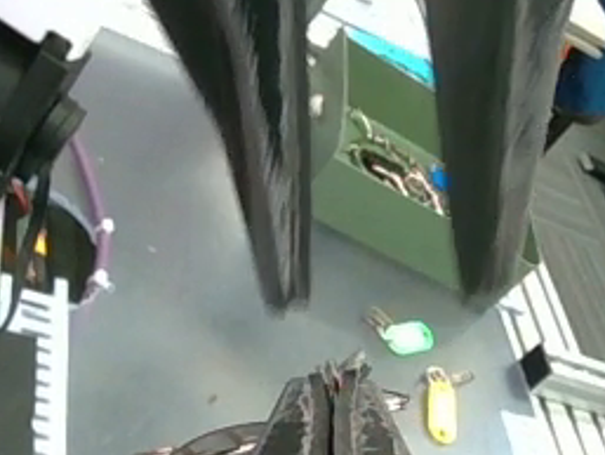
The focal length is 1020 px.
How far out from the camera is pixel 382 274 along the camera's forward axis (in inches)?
30.50

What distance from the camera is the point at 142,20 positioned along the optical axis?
31.97 inches

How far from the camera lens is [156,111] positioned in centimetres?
75.6

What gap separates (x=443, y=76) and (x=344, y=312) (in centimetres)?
56.7

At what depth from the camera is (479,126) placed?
5.61 inches

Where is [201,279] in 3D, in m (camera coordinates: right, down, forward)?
(-0.064, 0.034, 0.657)

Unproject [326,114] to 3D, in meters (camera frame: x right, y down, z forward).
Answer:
(0.019, -0.087, 0.798)

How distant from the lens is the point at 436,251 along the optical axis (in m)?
0.783

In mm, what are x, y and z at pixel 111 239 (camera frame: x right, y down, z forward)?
(-115, 8, 626)

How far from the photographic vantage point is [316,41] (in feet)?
3.183

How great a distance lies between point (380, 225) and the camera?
0.769 metres

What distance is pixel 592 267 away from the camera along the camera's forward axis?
2.896 m

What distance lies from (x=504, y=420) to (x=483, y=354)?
6.1cm

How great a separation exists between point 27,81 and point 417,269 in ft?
1.330

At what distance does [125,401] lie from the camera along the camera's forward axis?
554 millimetres
